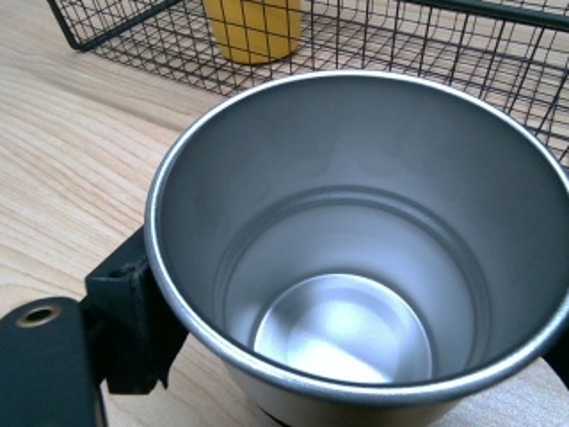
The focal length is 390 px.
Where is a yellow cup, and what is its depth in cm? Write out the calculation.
Pixel: (255, 24)
Edges: (214, 32), (299, 32)
Size in pixels = 299 - 214 = 85 px
True size: about 5.6 cm
Distance = focal length * true size / size in pixels = 390 * 5.6 / 85 = 25.7 cm
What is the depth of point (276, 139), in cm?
9.2
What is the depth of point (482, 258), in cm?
9.0
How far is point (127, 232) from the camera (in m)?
0.175
